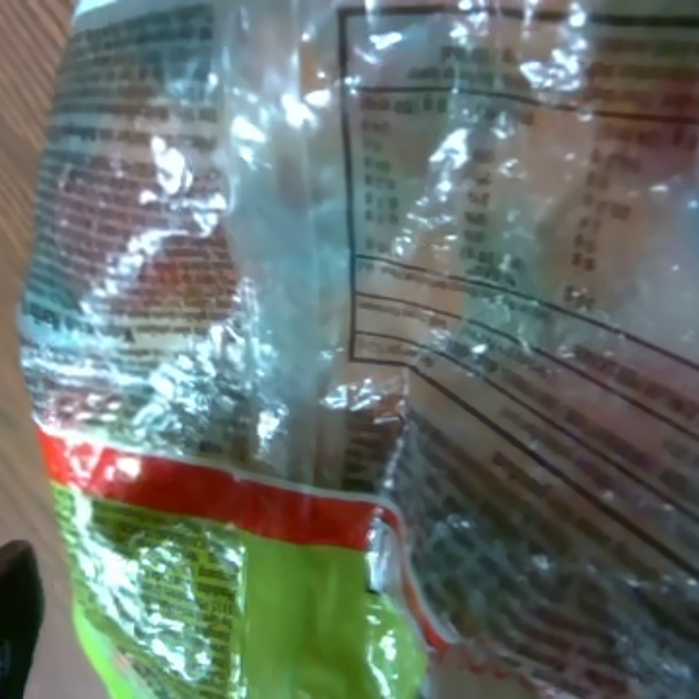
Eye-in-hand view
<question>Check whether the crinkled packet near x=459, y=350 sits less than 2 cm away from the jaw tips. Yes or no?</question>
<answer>No</answer>
